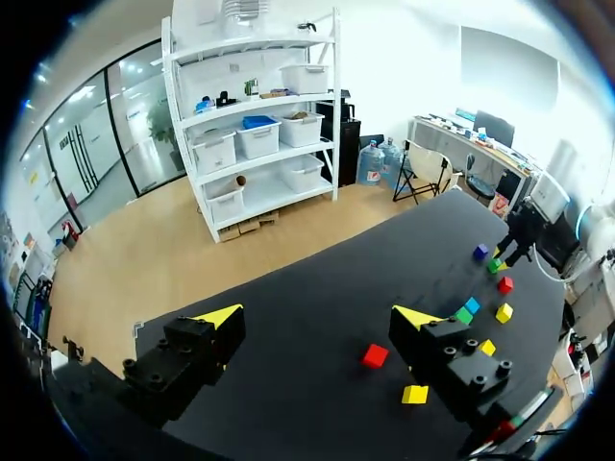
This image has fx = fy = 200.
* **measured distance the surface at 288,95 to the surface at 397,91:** 1.57 m
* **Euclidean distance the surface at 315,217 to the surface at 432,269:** 1.33 m
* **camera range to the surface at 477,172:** 2.05 m
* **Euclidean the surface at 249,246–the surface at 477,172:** 2.95 m
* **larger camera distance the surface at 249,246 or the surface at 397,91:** the surface at 397,91
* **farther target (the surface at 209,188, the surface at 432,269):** the surface at 209,188
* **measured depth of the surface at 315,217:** 1.69 m
